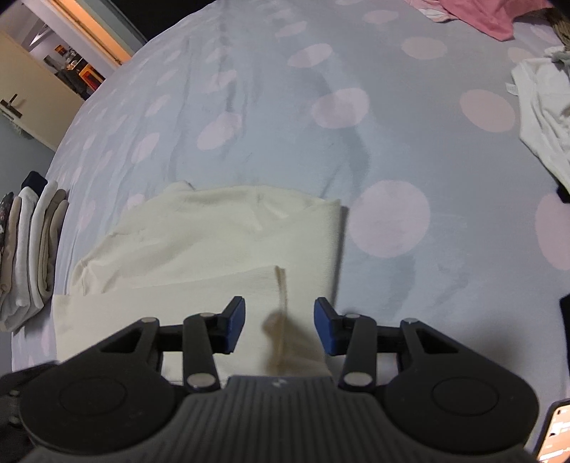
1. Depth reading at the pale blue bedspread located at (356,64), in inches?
Looks like 12 inches.
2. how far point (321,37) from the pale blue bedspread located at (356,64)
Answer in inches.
Straight line: 5 inches.
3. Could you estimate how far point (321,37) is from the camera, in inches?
That's 14 inches.
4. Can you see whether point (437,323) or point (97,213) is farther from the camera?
That would be point (97,213).
